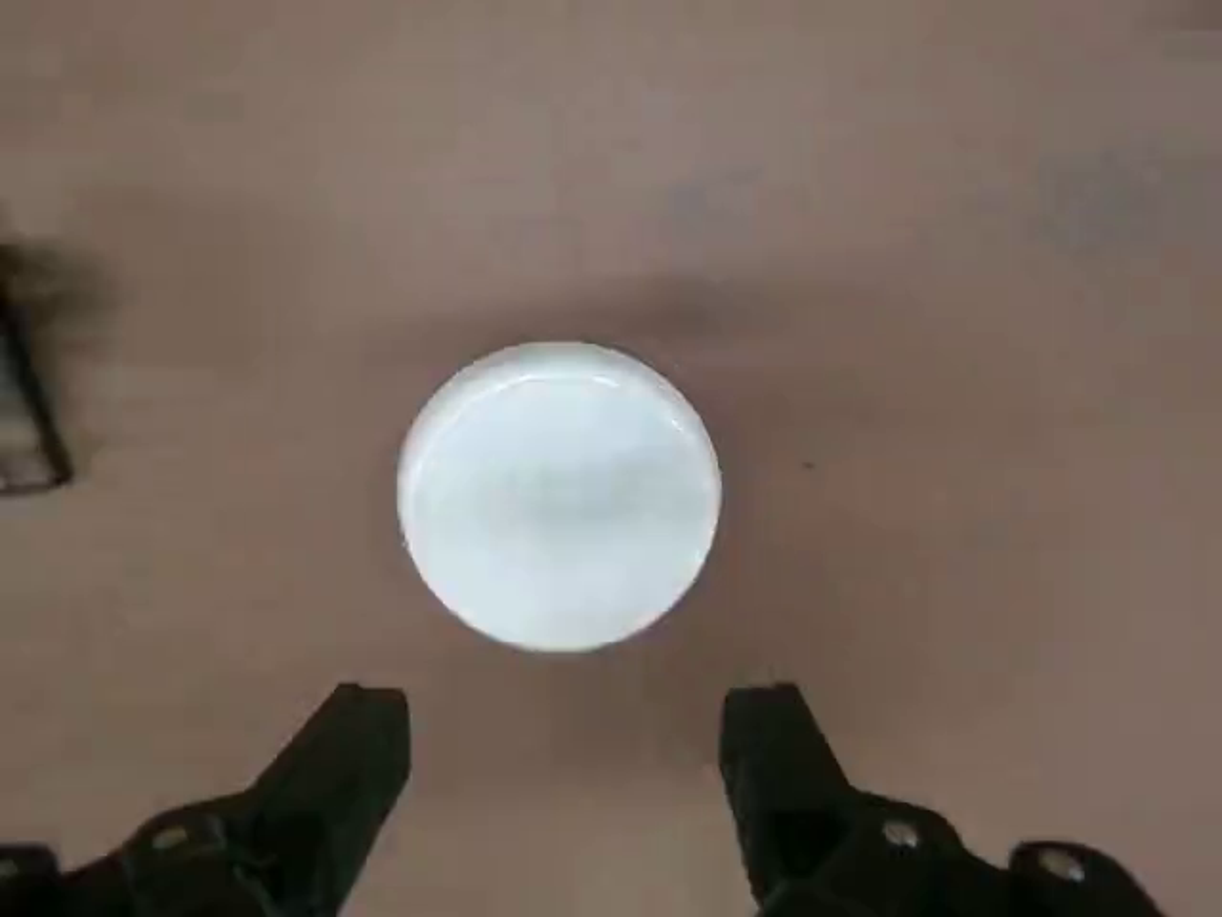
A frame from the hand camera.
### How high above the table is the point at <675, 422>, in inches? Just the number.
1.6

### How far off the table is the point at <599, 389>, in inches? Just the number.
1.7

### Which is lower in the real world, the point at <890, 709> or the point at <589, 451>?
point at <890, 709>

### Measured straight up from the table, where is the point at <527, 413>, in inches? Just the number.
1.7

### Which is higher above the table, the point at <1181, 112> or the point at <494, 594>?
point at <494, 594>

